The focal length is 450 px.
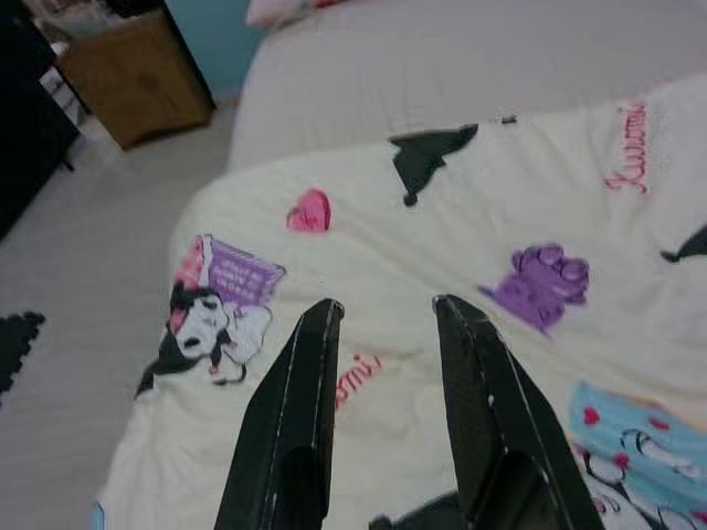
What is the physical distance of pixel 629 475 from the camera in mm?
355

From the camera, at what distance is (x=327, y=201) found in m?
0.600

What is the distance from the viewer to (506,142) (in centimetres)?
61.3

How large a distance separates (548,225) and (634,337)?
0.534 feet

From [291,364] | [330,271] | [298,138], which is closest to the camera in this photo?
[291,364]

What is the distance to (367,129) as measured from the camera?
758mm

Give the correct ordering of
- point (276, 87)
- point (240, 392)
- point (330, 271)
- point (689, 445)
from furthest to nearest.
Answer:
1. point (276, 87)
2. point (330, 271)
3. point (240, 392)
4. point (689, 445)

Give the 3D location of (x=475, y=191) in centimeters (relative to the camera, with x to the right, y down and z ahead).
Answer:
(15.3, -9.3, 58.9)

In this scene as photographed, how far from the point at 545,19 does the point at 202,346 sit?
930mm

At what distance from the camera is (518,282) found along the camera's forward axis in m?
0.496

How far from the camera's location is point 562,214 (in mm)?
545

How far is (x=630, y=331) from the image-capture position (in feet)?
1.420

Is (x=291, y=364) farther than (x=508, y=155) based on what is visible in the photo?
No

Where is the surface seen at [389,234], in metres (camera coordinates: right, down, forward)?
(0.039, -0.035, 0.562)

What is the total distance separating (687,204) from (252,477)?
59.1 centimetres

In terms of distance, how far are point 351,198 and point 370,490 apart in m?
0.356

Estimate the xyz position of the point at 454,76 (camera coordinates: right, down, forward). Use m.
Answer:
(0.181, -0.348, 0.844)

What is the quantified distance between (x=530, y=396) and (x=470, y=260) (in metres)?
0.462

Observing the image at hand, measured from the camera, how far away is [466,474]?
0.273ft

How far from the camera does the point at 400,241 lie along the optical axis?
555 millimetres

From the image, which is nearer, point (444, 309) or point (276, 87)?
point (444, 309)

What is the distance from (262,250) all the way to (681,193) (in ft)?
1.624

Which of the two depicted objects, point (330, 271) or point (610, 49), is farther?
point (610, 49)
